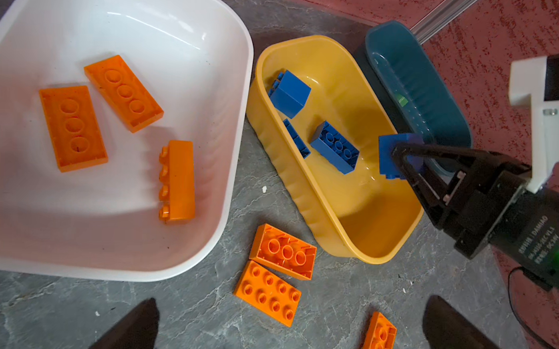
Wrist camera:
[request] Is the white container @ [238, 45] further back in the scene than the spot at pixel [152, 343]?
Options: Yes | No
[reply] Yes
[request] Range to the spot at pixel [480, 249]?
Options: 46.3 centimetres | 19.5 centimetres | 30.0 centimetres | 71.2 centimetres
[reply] 19.5 centimetres
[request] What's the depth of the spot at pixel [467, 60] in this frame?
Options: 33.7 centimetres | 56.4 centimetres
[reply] 56.4 centimetres
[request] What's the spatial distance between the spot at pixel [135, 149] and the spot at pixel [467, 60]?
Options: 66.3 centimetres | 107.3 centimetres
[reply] 66.3 centimetres
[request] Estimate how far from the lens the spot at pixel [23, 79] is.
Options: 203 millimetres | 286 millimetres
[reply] 203 millimetres
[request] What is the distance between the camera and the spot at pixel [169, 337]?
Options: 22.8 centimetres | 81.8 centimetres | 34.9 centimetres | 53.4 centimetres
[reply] 22.8 centimetres
